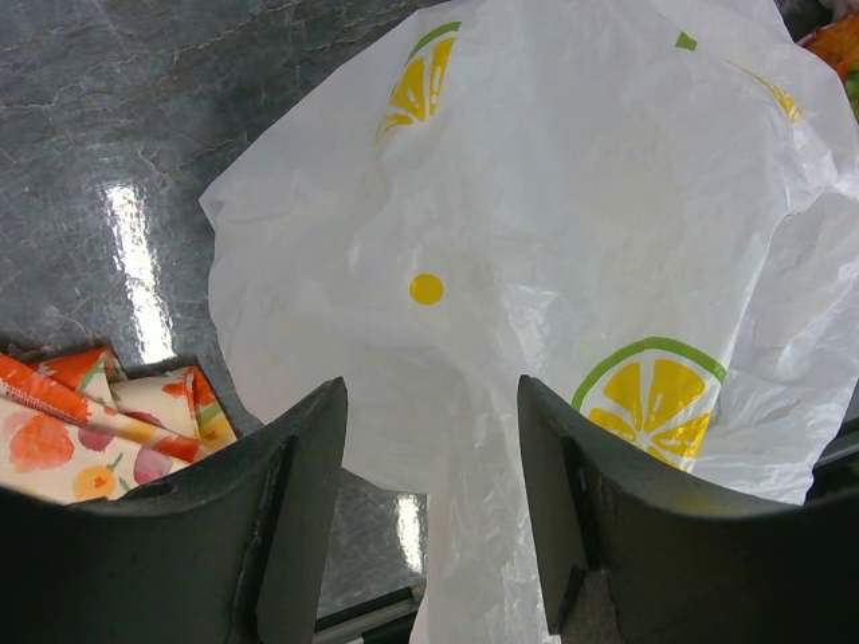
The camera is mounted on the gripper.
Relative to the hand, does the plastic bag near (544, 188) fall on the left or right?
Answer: Right
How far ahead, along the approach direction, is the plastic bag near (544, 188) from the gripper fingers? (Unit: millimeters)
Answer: Approx. 73mm
